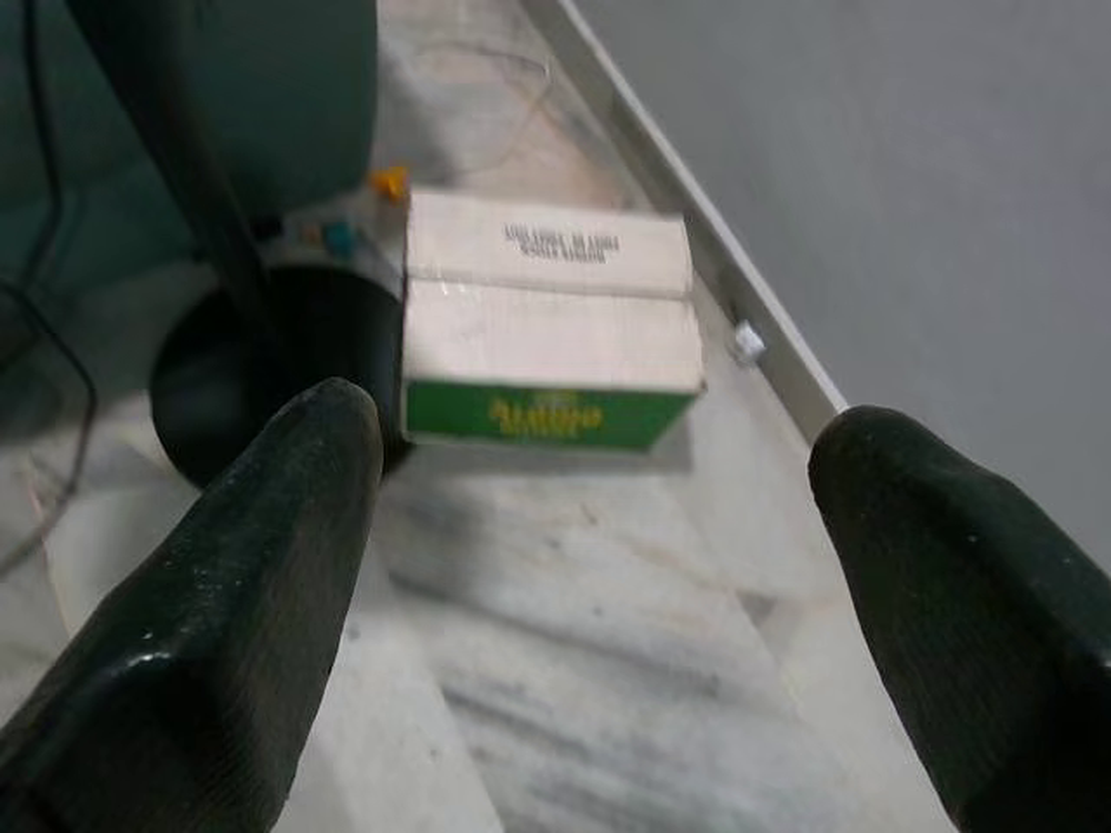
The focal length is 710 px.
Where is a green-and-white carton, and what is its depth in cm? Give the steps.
Pixel: (552, 328)
Opposite edges: (407, 315), (697, 327)
Apparent span = √((697 - 407)² + (327 - 315)²) = 290 px
True span ≈ 25.9 cm
Depth = focal length · true span / apparent span = 710 · 25.9 / 290 = 63.4 cm
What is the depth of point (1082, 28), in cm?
41.4
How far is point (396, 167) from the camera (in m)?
0.85
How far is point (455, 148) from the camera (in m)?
0.87
